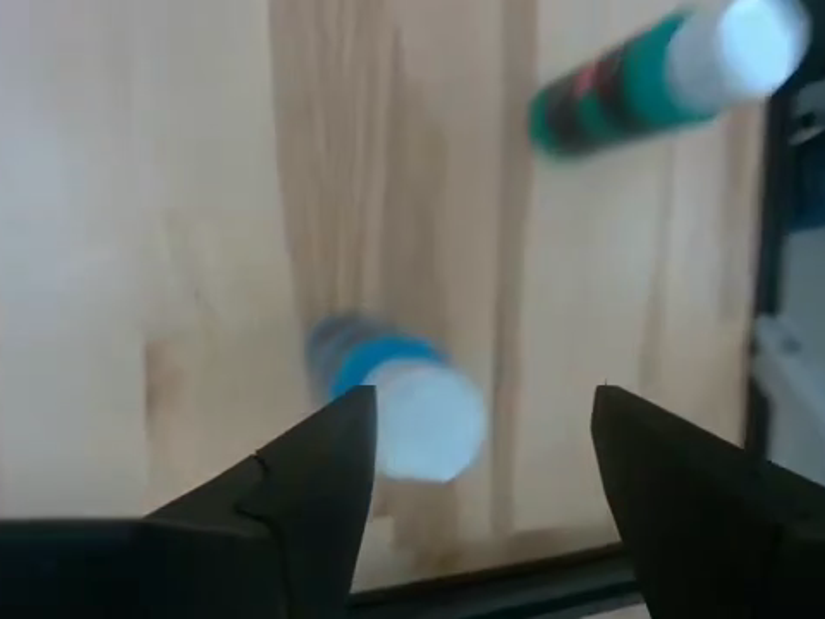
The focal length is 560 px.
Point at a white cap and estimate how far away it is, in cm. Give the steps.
Pixel: (432, 411)
Edges: (422, 361), (436, 481)
Size in the image = sqrt((436 - 422)^2 + (481 - 361)^2) = 121 px
Actual size ≈ 3.0 cm
Distance from the camera = focal length * actual size / size in the image = 560 * 3.0 / 121 = 13.9 cm
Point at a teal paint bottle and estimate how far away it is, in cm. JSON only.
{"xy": [714, 57], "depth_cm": 14.9}
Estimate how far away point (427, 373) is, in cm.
13.5
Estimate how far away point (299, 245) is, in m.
0.208
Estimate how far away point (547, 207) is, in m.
0.242
